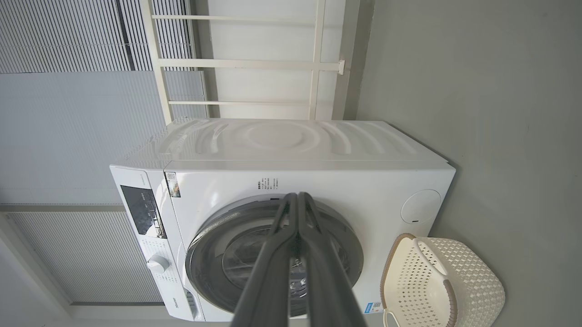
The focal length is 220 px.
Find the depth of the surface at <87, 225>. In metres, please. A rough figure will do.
1.58
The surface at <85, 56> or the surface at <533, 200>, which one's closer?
surface at <533, 200>
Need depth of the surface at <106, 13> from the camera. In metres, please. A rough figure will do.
1.07
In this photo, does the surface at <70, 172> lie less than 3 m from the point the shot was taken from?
yes
